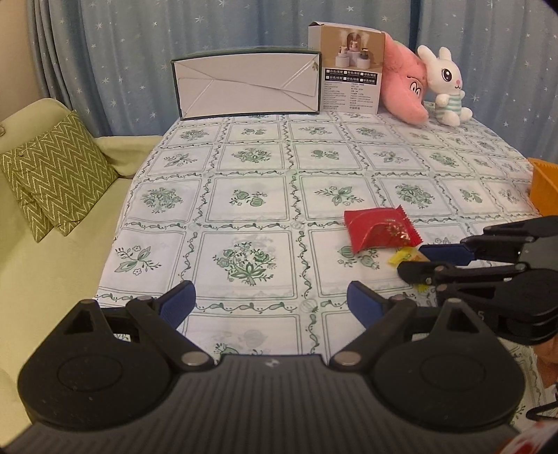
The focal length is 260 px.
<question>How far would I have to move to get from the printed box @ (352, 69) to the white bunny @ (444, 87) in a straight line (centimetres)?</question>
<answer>approx. 21.6 cm</answer>
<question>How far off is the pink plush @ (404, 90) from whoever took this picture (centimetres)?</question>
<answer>approx. 43.9 cm</answer>
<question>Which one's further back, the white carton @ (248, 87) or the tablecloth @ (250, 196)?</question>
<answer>the white carton</answer>
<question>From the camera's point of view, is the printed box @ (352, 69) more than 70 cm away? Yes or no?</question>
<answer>no</answer>
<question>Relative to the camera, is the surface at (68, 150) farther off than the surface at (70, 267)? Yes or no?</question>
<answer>yes</answer>
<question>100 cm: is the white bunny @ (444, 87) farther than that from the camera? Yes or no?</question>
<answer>no</answer>
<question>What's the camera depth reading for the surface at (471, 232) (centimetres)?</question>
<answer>approx. 23.5 cm</answer>
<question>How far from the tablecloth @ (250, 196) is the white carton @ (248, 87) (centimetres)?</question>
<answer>approx. 26.3 cm</answer>
